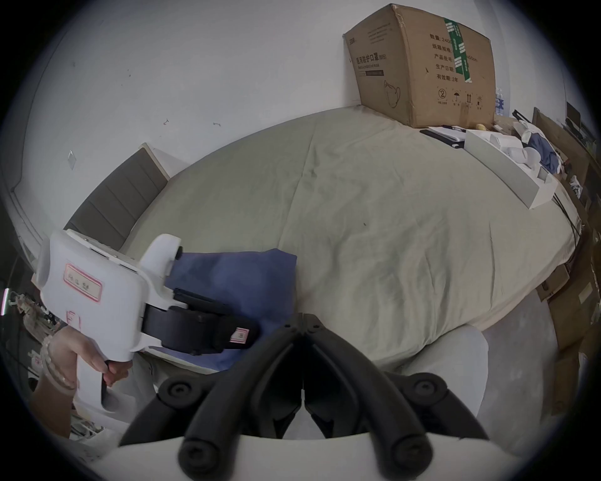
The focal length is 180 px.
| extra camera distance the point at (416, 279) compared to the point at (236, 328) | 3 cm. |
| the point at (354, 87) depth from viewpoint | 80 cm. |
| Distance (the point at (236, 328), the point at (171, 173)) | 148 cm. |
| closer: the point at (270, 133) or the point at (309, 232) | The point at (309, 232). |
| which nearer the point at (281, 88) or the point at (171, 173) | The point at (281, 88). |
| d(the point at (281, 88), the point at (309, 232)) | 103 cm. |
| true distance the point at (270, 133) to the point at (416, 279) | 90 cm. |
